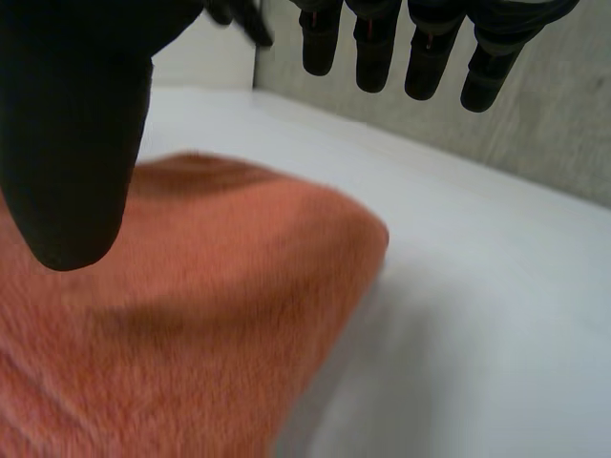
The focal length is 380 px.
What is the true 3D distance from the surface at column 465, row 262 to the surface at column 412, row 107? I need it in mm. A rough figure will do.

442 millimetres

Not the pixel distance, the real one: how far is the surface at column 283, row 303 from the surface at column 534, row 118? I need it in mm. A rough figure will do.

539 millimetres

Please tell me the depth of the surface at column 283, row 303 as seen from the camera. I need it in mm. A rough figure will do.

189 millimetres

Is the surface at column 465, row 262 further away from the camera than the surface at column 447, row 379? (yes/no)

yes

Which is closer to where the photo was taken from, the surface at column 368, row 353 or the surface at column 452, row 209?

the surface at column 368, row 353

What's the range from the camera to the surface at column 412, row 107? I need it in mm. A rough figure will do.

670 millimetres

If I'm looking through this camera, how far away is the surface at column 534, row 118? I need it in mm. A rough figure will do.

548 millimetres

